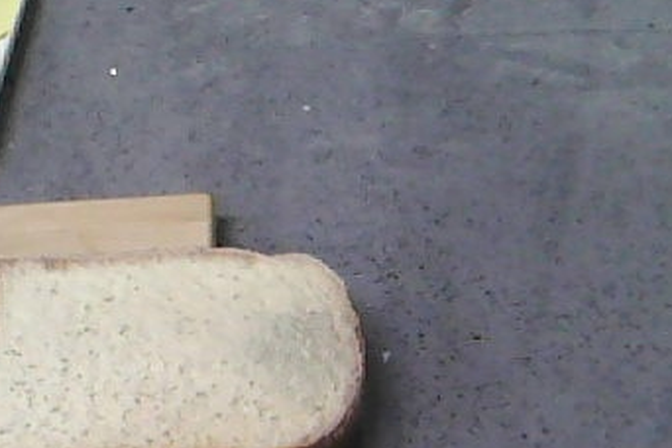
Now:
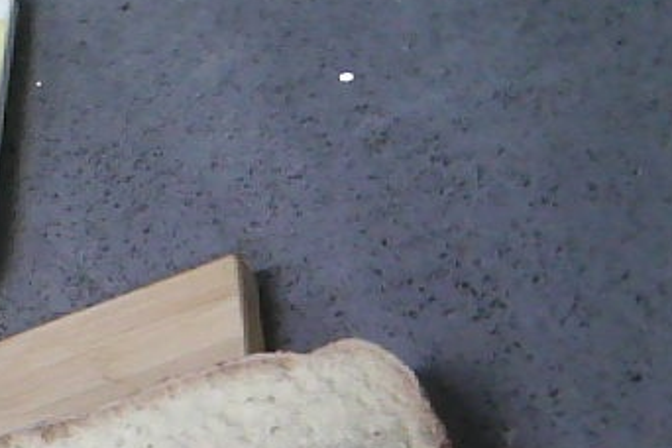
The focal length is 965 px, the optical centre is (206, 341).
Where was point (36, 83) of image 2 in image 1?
[40, 40]
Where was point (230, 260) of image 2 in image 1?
[205, 196]
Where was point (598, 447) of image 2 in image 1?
[444, 370]
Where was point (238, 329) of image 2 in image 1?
[204, 241]
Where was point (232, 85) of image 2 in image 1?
[215, 88]
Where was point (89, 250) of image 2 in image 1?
[74, 169]
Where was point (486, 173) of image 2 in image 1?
[399, 195]
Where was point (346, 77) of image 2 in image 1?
[306, 108]
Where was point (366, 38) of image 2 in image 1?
[326, 87]
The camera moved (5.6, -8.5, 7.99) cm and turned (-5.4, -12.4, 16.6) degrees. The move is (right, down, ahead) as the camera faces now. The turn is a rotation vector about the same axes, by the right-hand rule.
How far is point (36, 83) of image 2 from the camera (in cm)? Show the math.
Same point in image 1: (40, 40)
Lens distortion: small
With the camera's turn undone = (40, 40) rotated by (5.4, 12.4, -16.6) degrees = (153, -23)
Parallax in x = 153 − 36 = 117 px
Pixels from centre = 153 − 206 = -53 px
Depth = (focal length × move right − pixels from centre × move ahead) / parallax = (965 × 5.6 − (-53) × 7.99) / 117 = (5404 − (-423.47)) / 117 = 5827.47 / 117 = 49.8 cm
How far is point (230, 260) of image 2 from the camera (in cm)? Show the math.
Same point in image 1: (205, 196)
Lens distortion: small
With the camera's turn undone = (205, 196) rotated by (5.4, 12.4, -16.6) degrees = (359, 74)
Parallax in y = 74 − 260 = -186 px
Pixels from centre = 74 − 341 = -267 px
Depth = (focal length × move down − pixels from centre × move ahead) / parallax = (965 × (-8.5) − (-267) × 7.99) / (-186) = (-8202.5 − (-2133.33)) / (-186) = -6069.17 / (-186) = 32.6 cm
